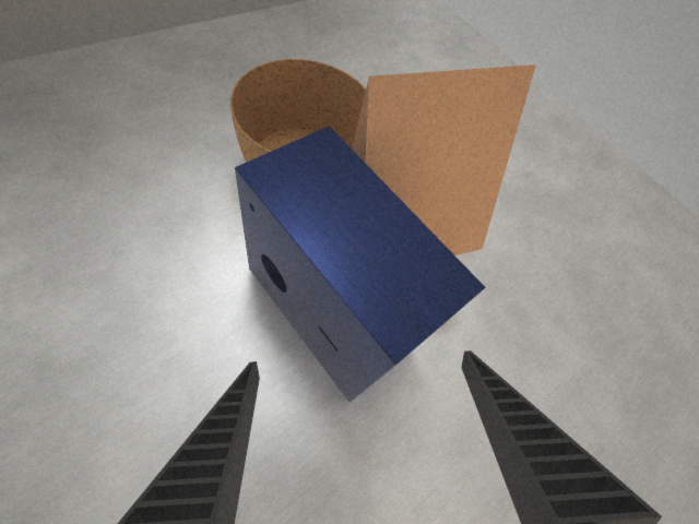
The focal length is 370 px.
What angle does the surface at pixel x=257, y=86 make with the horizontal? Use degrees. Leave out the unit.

85

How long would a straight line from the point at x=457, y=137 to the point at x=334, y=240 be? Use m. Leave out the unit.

0.150

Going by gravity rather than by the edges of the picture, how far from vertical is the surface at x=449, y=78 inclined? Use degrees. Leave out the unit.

25

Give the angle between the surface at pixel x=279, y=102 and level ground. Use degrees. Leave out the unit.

80

